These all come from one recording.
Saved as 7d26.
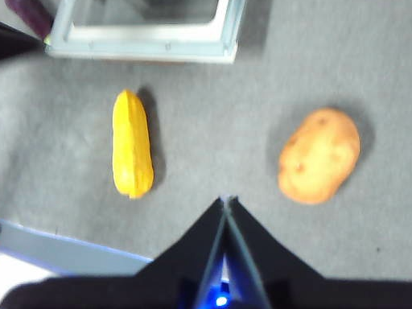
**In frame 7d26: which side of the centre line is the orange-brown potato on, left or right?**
right

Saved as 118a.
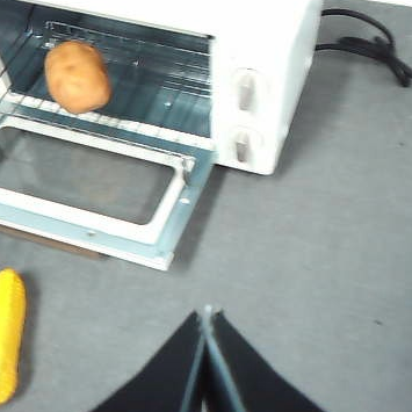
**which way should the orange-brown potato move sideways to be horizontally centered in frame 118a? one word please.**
right

